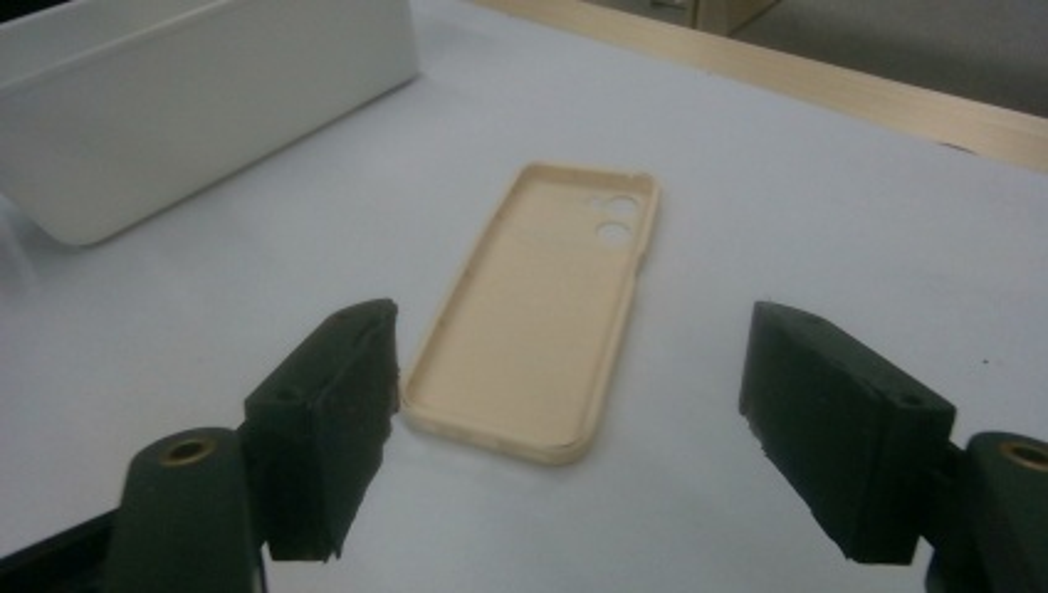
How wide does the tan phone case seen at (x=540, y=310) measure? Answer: Maybe 8.6 centimeters.
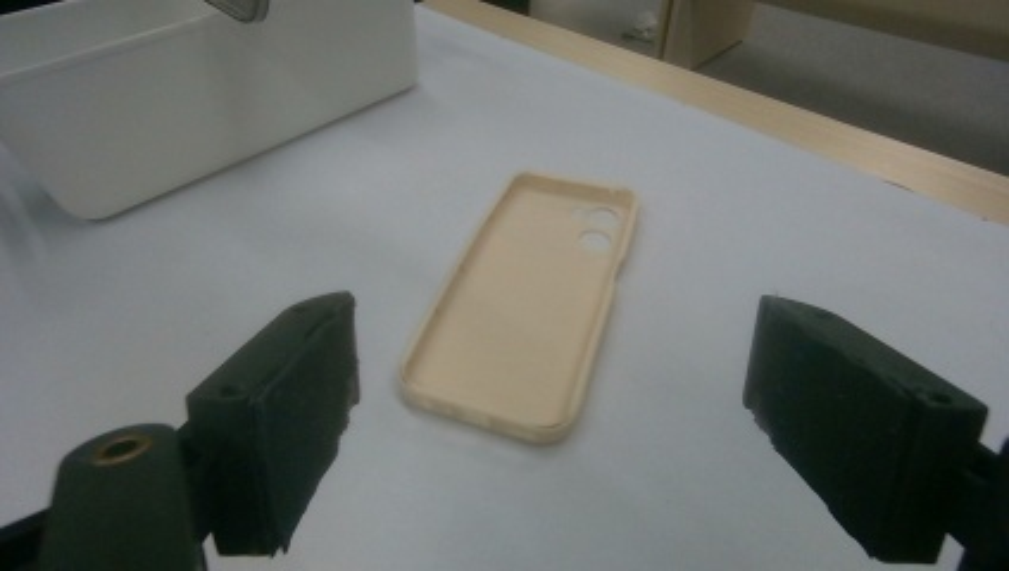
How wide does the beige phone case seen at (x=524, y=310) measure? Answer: Maybe 8.6 centimeters.
